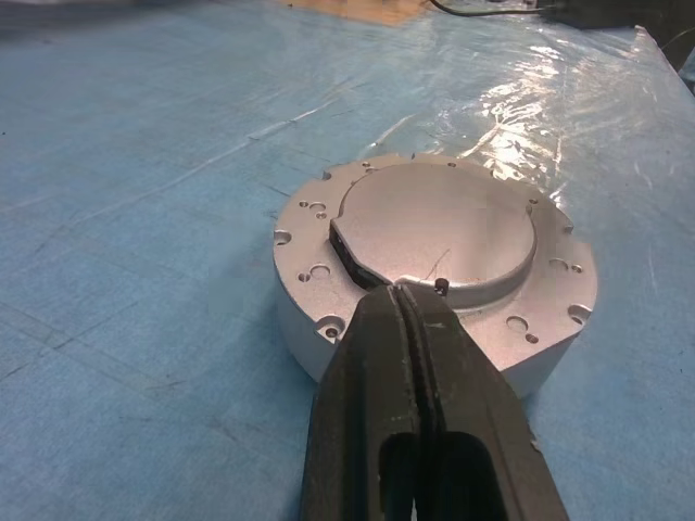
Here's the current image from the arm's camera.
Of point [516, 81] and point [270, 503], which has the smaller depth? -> point [270, 503]
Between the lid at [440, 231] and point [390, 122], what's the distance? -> about 0.199 m
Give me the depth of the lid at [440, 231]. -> about 0.123 m
